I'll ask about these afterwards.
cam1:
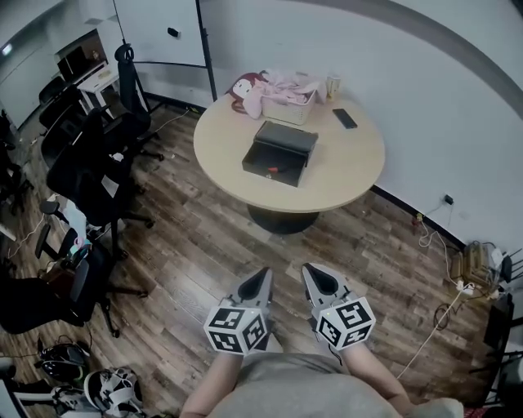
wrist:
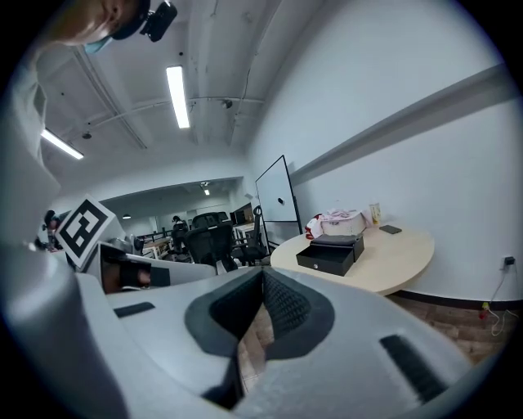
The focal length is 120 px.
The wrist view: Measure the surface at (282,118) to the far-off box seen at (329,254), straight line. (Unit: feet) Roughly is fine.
~6 ft

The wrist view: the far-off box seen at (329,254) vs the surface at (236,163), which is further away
the surface at (236,163)

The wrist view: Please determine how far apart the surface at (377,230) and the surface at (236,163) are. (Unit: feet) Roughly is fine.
~11 ft

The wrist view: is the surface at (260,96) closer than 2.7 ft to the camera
no

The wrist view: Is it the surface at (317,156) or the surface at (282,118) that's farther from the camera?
the surface at (282,118)

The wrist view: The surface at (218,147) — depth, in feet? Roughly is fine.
~10 ft

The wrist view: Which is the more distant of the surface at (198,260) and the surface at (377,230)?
the surface at (198,260)

